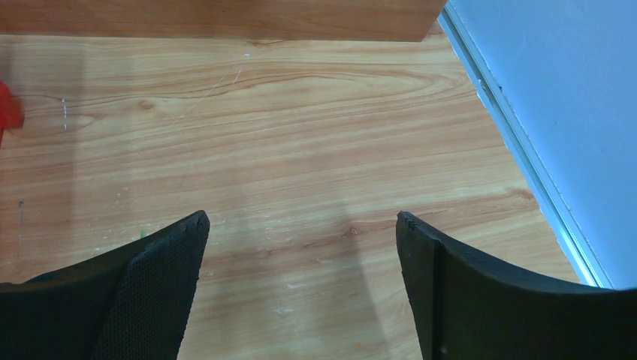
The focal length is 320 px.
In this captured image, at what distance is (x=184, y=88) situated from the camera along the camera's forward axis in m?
0.224

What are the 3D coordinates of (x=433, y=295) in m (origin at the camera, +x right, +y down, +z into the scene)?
(0.038, 0.037, 0.102)

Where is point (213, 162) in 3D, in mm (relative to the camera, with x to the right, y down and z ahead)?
(-65, -10, 205)

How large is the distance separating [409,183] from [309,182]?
0.071 metres

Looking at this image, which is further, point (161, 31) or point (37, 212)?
point (161, 31)

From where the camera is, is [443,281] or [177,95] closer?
[443,281]

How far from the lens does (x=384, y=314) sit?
0.186 metres

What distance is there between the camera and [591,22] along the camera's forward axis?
0.260m

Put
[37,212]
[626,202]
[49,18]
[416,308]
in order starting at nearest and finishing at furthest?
[416,308] → [37,212] → [49,18] → [626,202]

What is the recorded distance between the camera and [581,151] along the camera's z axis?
0.283m

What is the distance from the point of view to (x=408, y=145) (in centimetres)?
23.9

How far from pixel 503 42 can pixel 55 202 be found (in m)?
0.408

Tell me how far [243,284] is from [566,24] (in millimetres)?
337

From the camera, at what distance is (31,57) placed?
21.2 cm

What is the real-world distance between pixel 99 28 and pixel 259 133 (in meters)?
0.134

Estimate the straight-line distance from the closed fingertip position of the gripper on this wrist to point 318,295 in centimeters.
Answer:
5.9

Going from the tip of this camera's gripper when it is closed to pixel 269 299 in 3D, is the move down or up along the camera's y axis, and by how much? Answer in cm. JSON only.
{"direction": "down", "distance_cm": 4.8}

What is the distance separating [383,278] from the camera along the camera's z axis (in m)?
0.194

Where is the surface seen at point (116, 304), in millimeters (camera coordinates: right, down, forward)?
(-49, 31, 79)

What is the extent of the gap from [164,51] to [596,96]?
34.5 cm

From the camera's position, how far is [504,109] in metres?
0.333

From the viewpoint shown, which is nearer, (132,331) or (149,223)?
(132,331)

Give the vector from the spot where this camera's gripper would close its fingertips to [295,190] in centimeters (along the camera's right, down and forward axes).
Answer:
(-0.7, -1.1, 5.8)

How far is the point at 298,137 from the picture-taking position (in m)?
0.224

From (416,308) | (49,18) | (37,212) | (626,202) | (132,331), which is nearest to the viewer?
(132,331)

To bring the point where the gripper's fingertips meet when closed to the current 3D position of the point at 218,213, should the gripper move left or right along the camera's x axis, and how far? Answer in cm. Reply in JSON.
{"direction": "left", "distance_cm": 5.2}

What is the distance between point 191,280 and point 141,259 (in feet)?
0.136
